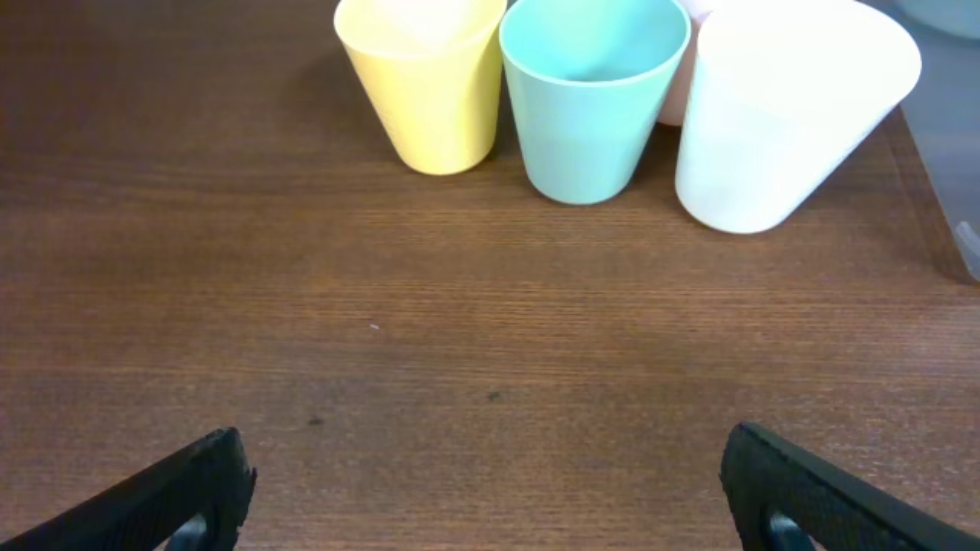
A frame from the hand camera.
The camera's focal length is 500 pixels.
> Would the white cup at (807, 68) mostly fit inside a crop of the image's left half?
no
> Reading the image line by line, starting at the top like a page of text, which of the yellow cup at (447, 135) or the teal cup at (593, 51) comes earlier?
the teal cup
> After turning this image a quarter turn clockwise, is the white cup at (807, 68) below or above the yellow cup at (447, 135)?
below
